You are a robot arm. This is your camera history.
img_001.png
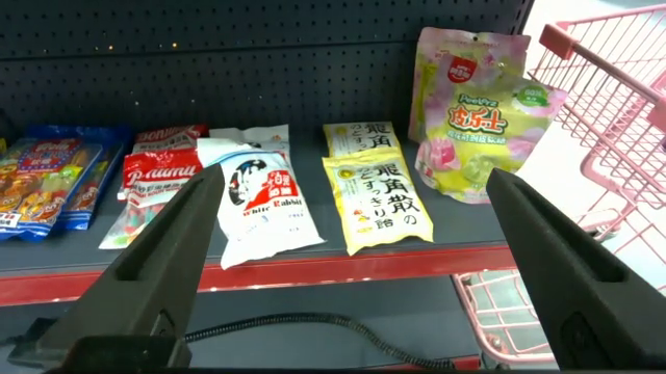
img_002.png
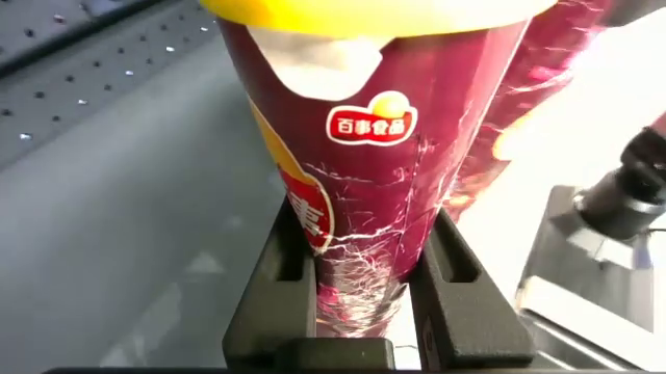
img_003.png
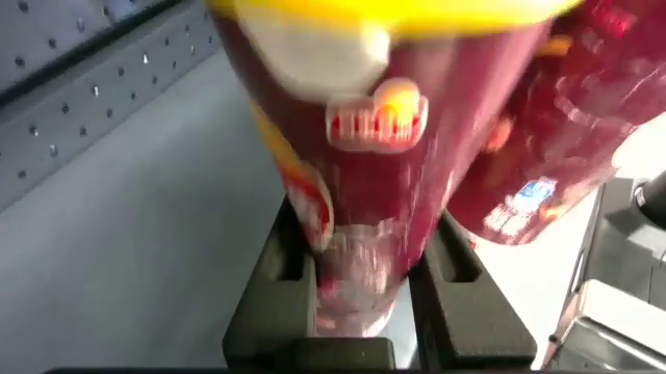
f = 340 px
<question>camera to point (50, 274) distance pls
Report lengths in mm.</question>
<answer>205 millimetres</answer>
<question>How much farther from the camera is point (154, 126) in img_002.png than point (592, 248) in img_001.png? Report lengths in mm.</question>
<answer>226 millimetres</answer>
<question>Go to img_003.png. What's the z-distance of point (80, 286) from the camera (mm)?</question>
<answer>202 millimetres</answer>
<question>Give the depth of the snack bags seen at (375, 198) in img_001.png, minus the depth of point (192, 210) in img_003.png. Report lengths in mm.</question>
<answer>277 millimetres</answer>
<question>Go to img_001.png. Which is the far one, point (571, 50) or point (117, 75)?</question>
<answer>point (117, 75)</answer>
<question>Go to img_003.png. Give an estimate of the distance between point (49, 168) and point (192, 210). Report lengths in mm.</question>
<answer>116 millimetres</answer>
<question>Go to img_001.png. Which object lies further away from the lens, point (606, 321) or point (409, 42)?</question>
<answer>point (409, 42)</answer>
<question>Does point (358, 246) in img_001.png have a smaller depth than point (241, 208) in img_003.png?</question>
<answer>no</answer>
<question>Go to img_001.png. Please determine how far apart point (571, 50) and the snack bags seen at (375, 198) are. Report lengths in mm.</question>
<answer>336 millimetres</answer>
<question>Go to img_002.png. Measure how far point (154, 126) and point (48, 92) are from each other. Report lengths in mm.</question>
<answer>79 millimetres</answer>
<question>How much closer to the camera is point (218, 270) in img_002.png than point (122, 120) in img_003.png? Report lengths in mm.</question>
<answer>38 millimetres</answer>
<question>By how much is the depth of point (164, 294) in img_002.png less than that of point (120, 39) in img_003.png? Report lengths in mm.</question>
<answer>41 millimetres</answer>
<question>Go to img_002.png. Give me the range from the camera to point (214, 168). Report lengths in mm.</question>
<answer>293 millimetres</answer>
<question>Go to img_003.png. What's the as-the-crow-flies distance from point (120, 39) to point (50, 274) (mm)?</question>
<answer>182 millimetres</answer>
